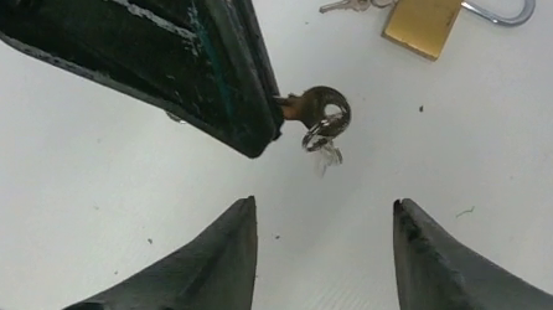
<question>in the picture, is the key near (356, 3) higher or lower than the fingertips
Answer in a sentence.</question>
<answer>In the picture, the key near (356, 3) appears higher than the fingertips.</answer>
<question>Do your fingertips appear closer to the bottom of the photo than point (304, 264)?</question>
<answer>No.</answer>
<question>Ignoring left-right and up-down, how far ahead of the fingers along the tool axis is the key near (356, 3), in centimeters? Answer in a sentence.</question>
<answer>Only counting the approach direction, the key near (356, 3) is forward of the fingertip plane by 30.3 cm.</answer>
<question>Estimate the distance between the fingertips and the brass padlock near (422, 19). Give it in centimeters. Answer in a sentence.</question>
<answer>The gap from the gripper tips to the brass padlock near (422, 19) is around 32.7 cm.</answer>
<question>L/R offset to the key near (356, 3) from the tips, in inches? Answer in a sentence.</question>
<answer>For the fingers to line up with the key near (356, 3), the hand should shift 1.0 in to the right.</answer>
